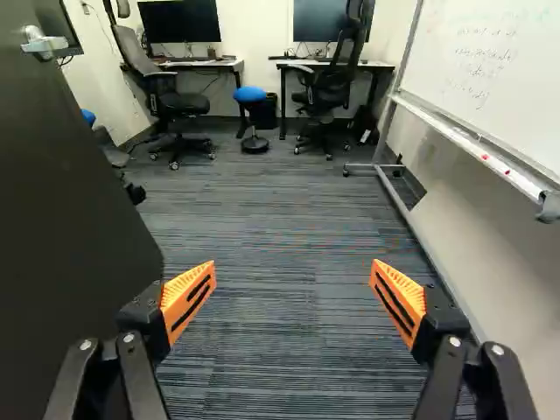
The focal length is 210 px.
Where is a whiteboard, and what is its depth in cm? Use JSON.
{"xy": [483, 63], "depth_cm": 81.3}
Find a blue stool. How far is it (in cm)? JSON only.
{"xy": [251, 96], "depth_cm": 192.8}
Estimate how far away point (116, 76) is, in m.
2.125
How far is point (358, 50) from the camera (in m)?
1.698
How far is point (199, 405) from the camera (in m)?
0.758
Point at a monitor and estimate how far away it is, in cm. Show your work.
Location: (187, 21)
Opposite edges: (143, 22), (218, 20)
Size in the image = √((218 - 143)² + (22 - 20)²) = 75 px
Actual size ≈ 80.7 cm
Distance from the camera = focal length · actual size / size in the image = 210 · 80.7 / 75 = 226.0 cm
